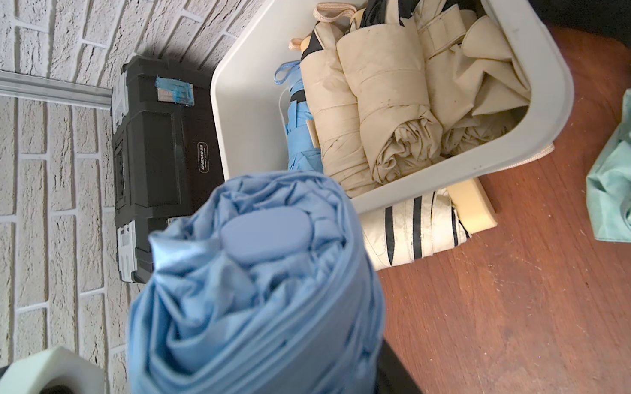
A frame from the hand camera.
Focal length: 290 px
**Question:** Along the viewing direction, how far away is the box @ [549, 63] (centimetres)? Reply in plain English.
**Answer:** It's 13.9 centimetres away.

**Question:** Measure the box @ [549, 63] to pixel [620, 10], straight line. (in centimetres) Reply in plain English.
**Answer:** 11.5 centimetres

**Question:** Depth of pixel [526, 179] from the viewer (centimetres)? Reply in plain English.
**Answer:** 26.9 centimetres, roughly.

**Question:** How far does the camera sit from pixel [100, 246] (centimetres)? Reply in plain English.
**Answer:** 59.3 centimetres or so.

